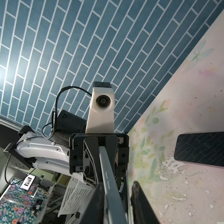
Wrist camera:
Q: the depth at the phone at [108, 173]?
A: 108 mm
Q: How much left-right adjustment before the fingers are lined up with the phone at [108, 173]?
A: left: 6 mm
